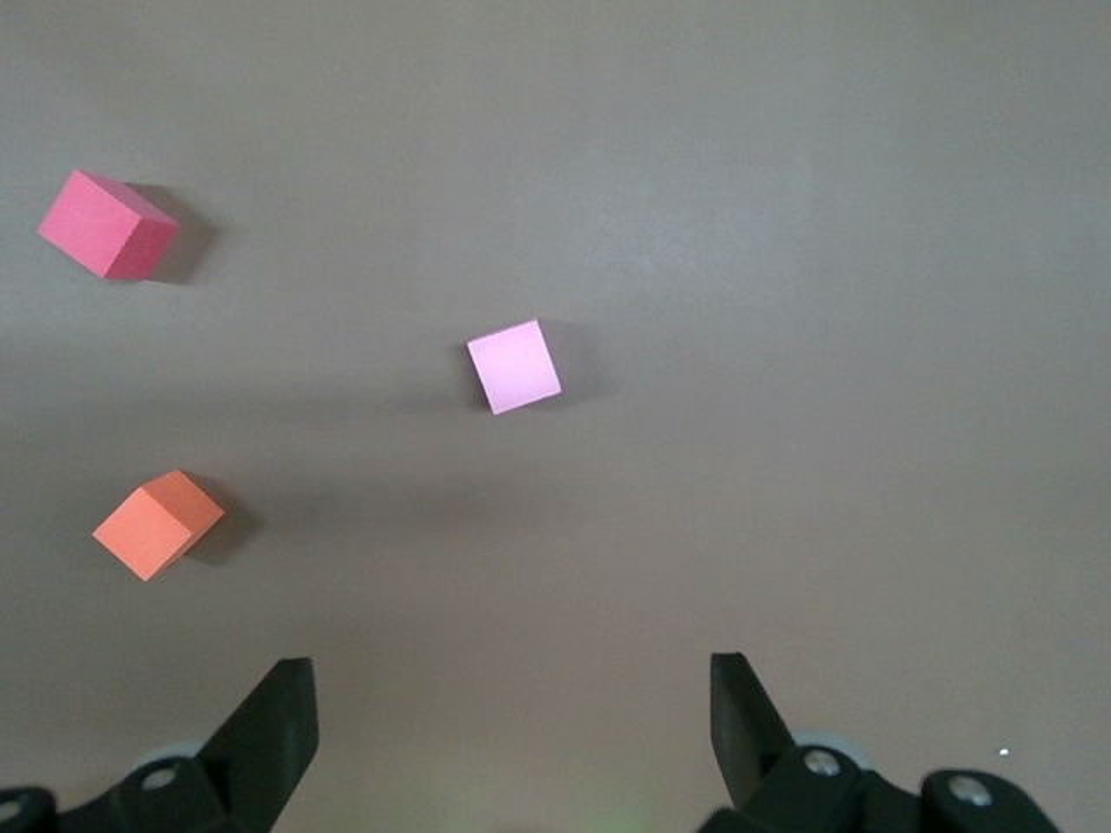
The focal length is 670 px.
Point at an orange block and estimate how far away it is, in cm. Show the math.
Location: (158, 523)
Opposite edges: (130, 494), (186, 551)
Span in pixels = √((186 - 130)² + (551 - 494)²) = 80 px
True span ≈ 6.6 cm
Distance = focal length × true span / span in pixels = 670 × 6.6 / 80 = 55.3 cm
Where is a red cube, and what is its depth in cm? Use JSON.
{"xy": [110, 224], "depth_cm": 50.9}
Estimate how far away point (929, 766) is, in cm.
67.9
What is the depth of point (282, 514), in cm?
62.6
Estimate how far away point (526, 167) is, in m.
0.571
